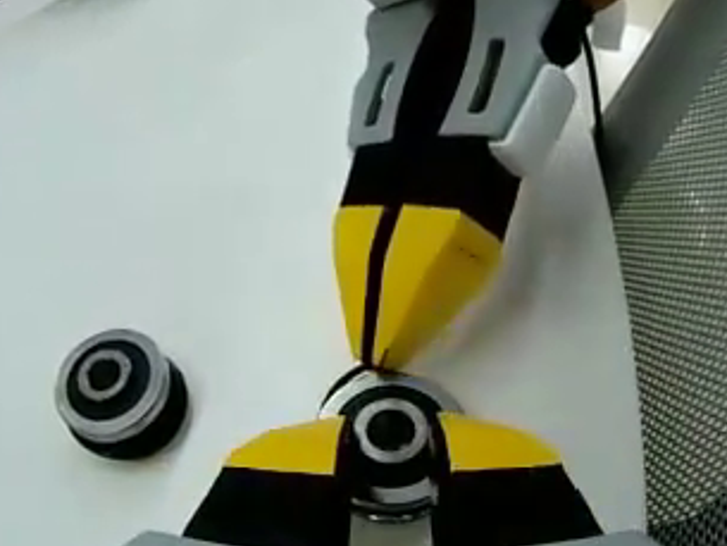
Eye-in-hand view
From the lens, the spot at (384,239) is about 0.146 meters away.
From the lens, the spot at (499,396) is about 0.156 meters away.
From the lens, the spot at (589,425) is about 0.145 meters away.
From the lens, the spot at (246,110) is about 0.297 meters away.
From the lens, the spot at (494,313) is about 0.180 meters away.
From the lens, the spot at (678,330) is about 0.182 meters away.
